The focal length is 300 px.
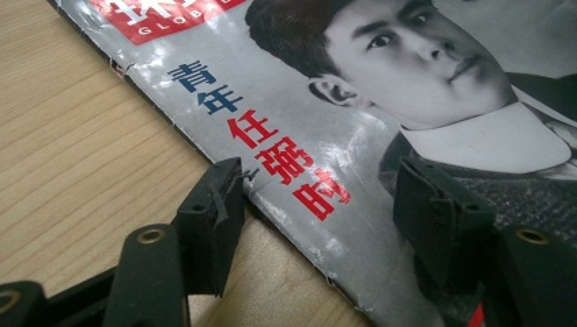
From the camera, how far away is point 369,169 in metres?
0.099

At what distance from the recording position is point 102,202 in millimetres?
106

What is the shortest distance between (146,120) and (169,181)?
33mm

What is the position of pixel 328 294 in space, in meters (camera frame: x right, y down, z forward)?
(0.013, 0.042, 0.092)

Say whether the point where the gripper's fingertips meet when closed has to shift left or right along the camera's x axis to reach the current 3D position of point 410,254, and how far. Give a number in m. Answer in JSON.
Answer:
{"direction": "right", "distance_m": 0.025}

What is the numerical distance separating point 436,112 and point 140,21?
0.147 m

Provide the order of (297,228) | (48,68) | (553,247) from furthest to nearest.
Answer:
(48,68) → (297,228) → (553,247)

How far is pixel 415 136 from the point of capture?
108 millimetres

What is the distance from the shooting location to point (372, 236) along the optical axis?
3.46 inches

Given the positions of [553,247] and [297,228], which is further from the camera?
[297,228]

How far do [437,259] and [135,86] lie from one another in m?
0.135

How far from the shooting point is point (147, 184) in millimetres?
111

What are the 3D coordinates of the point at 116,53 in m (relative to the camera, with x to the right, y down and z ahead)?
(-0.081, -0.052, 0.138)

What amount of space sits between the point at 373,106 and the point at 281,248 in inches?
2.58

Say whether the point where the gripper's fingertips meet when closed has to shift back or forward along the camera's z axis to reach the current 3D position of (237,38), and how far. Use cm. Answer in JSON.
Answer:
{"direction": "forward", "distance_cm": 3.2}

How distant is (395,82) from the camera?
12.8 centimetres

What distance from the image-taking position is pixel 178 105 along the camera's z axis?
120 mm

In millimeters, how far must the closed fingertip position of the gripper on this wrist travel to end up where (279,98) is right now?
36

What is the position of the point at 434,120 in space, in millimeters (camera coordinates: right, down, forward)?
(57, -16, 114)

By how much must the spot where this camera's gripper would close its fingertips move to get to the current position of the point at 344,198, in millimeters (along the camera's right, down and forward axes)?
(7, 5, -19)

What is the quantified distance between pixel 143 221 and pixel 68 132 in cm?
5.5

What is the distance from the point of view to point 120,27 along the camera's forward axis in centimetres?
14.6

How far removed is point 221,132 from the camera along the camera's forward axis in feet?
0.340

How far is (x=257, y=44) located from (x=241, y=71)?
0.081 feet

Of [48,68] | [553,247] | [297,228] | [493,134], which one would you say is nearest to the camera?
[553,247]

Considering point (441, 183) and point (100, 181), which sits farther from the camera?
point (100, 181)
